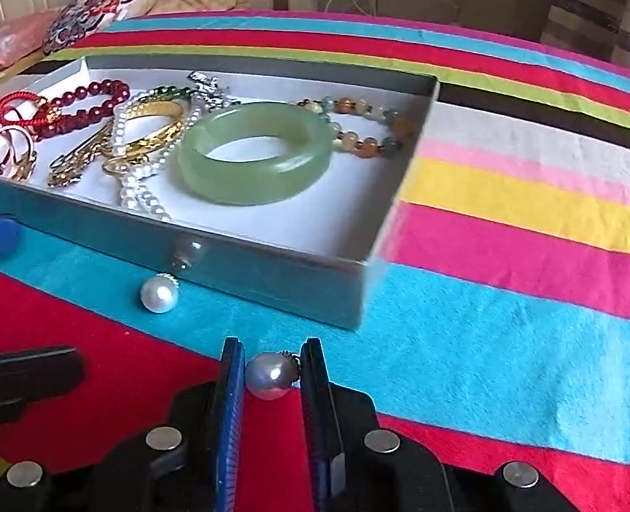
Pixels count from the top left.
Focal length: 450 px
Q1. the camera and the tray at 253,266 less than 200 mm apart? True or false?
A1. True

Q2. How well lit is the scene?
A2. Brightly lit, with most things clearly visible.

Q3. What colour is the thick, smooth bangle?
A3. The thick bangle is pale green.

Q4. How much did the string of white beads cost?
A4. I can't tell from the photo what the string of white beads cost.

